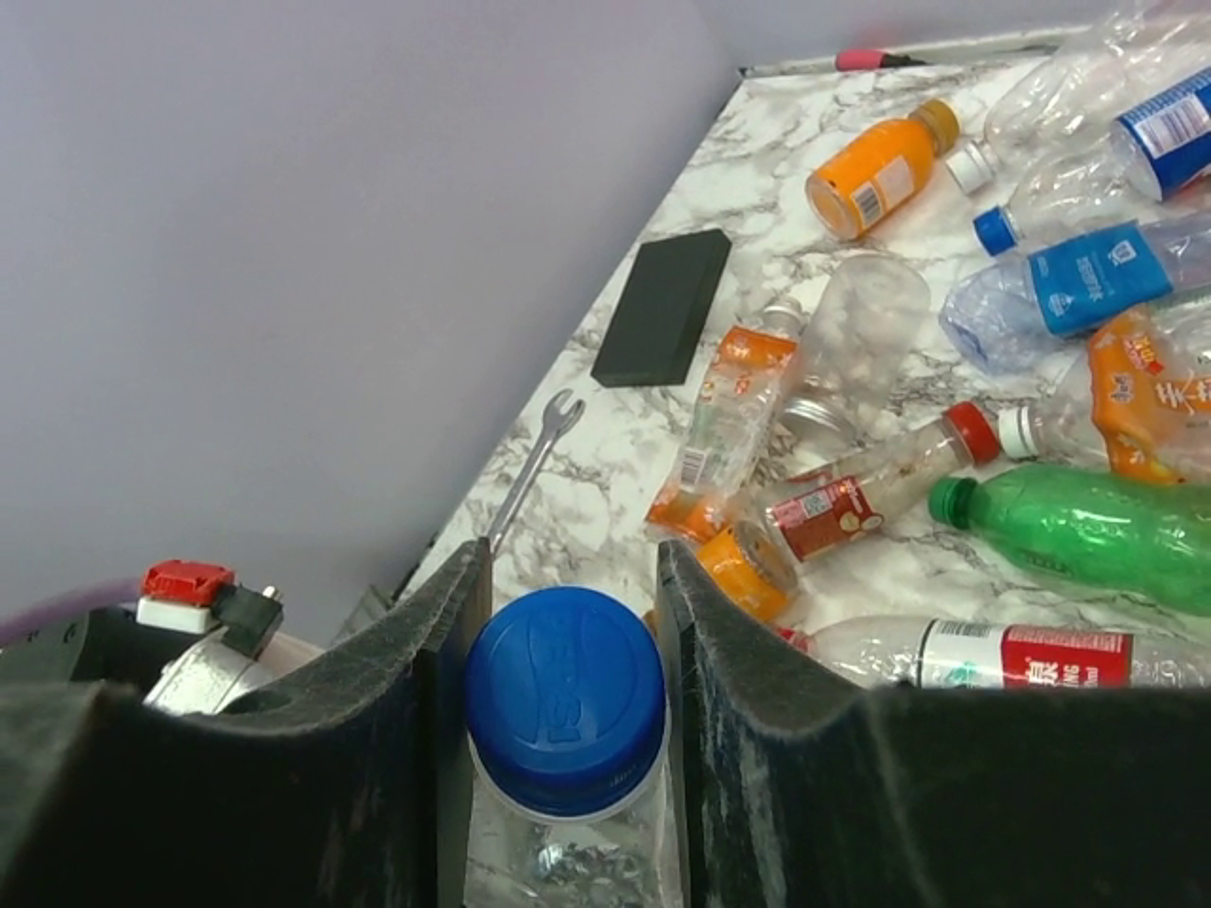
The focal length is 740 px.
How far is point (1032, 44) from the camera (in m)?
0.606
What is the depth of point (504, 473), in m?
0.775
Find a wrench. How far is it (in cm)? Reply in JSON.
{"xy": [557, 420], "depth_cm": 75.7}
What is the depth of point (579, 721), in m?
0.111
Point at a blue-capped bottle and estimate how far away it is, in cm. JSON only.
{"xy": [544, 729], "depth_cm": 11.1}
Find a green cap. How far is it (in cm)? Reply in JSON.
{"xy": [952, 492], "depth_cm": 43.8}
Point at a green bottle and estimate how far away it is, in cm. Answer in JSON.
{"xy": [1107, 530], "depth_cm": 35.5}
